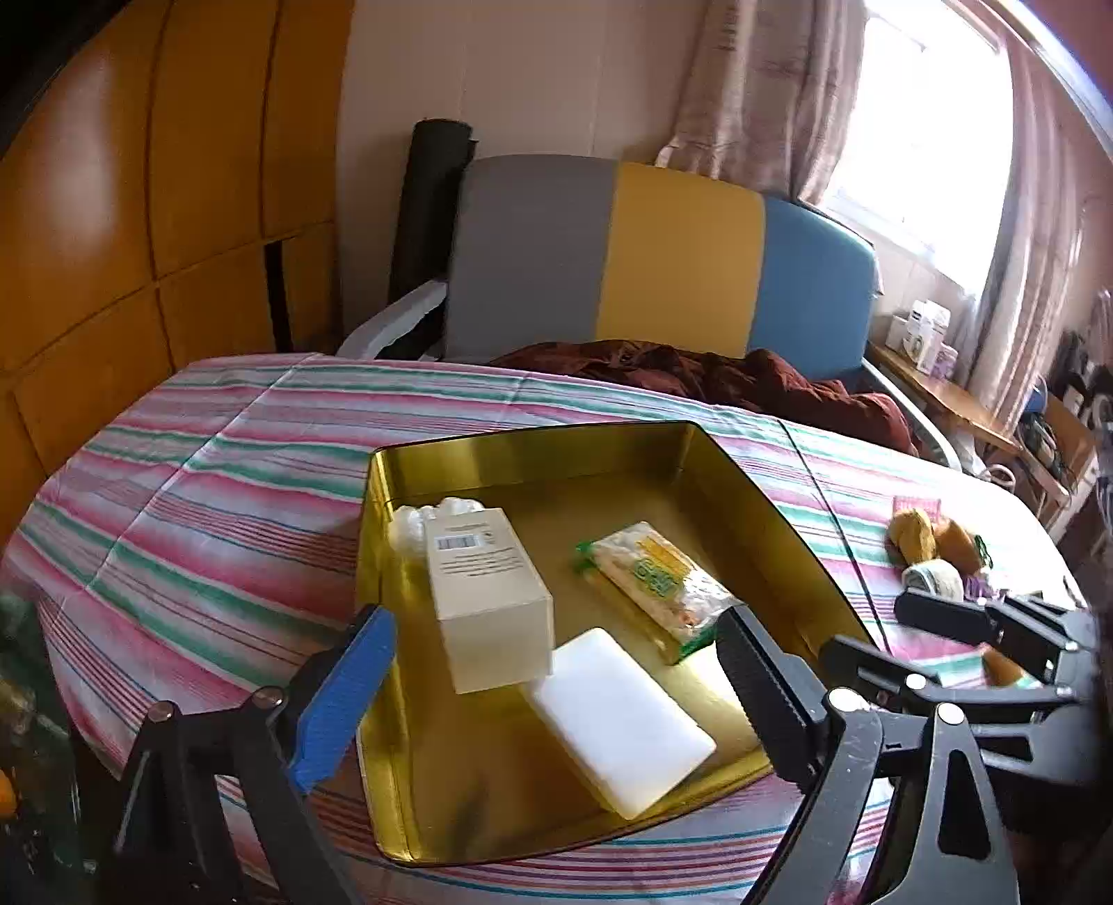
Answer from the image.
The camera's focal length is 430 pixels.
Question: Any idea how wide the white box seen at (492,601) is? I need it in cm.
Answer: 5.0 cm

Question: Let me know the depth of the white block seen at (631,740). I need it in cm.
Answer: 17.7 cm

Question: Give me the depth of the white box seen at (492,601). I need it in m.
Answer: 0.181 m

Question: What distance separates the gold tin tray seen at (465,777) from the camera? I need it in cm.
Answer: 17.8 cm

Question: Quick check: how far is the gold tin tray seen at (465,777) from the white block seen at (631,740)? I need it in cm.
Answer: 8.7 cm

